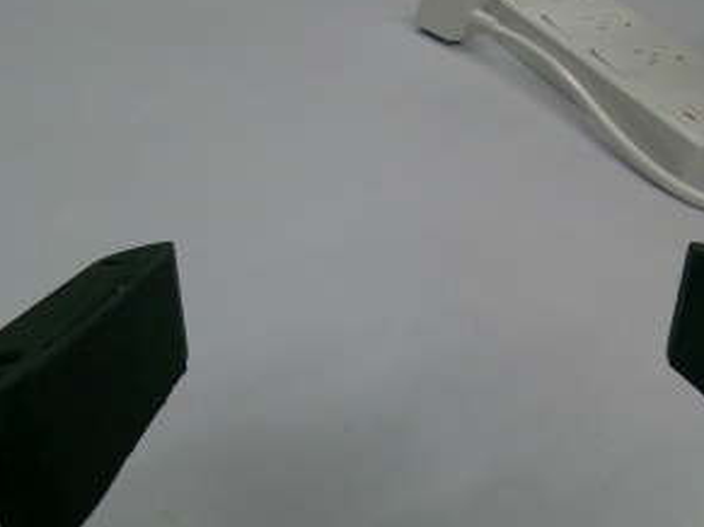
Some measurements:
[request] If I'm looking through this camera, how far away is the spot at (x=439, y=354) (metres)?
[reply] That's 0.176 metres.
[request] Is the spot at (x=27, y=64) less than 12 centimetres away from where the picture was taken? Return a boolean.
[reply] false
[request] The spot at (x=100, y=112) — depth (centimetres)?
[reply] I'd say 24.8 centimetres.
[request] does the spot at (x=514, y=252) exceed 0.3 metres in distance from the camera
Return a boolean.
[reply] false
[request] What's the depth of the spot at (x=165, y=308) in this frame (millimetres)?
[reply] 90 millimetres, roughly.
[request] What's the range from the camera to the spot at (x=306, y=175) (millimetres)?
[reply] Roughly 231 millimetres.
